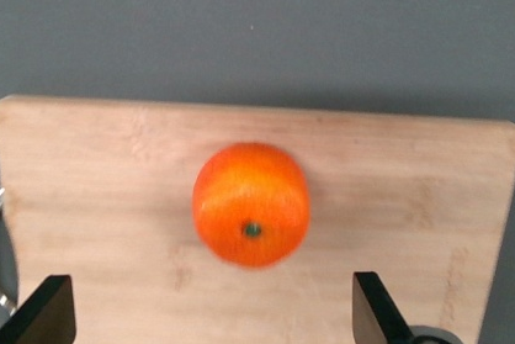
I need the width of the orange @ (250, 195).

Roughly 6.4 cm

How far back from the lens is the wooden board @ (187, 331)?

Roughly 33.9 cm

